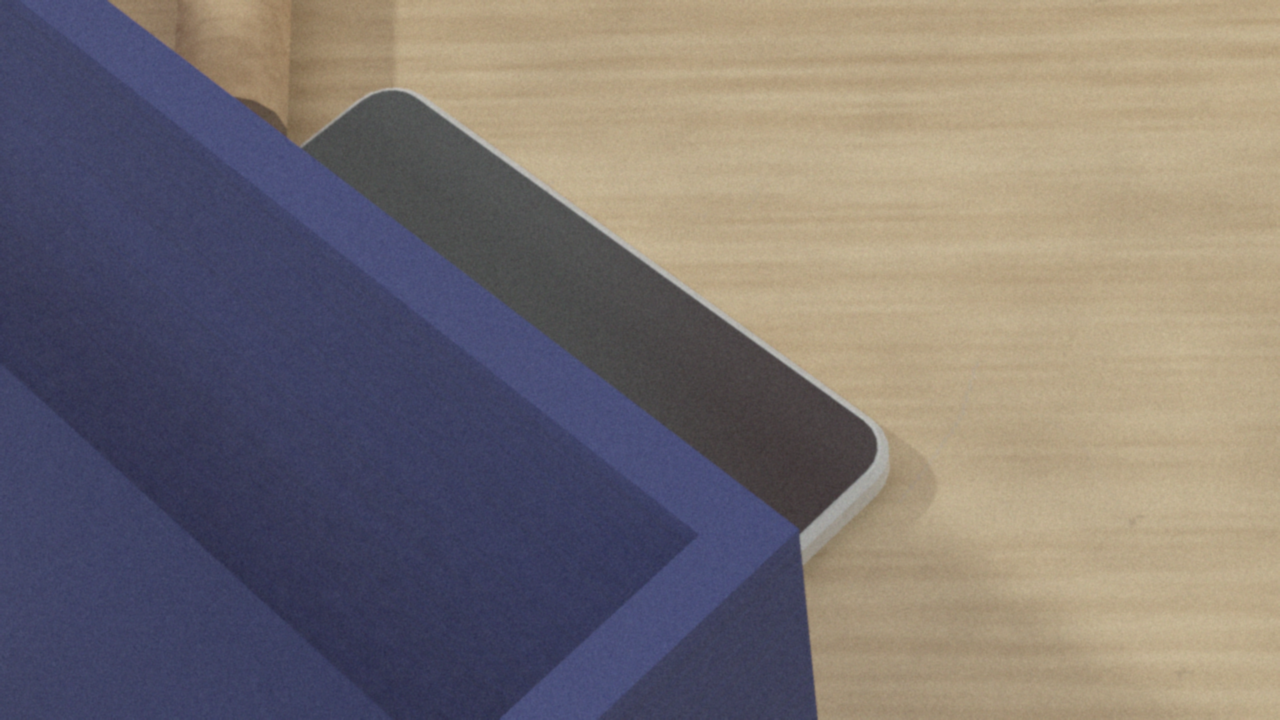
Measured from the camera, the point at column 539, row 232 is 51 centimeters away.
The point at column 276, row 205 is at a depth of 31 centimeters.
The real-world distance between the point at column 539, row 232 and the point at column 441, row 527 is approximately 17 centimeters.
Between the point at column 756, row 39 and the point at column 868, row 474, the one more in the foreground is the point at column 868, row 474.
